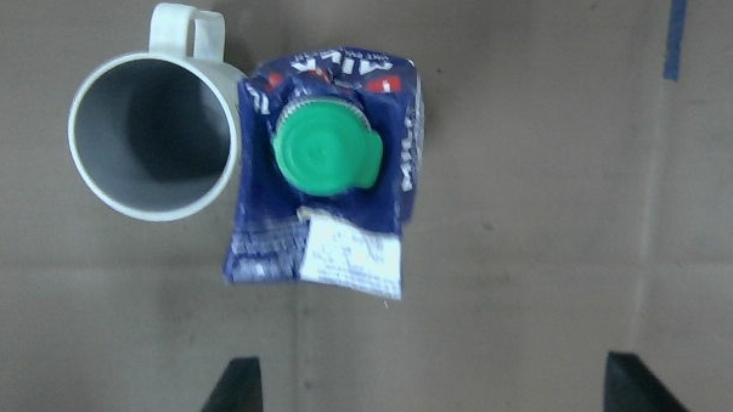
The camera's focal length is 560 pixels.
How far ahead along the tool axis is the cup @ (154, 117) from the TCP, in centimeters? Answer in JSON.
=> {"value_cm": 19.0}
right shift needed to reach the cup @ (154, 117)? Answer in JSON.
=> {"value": false}
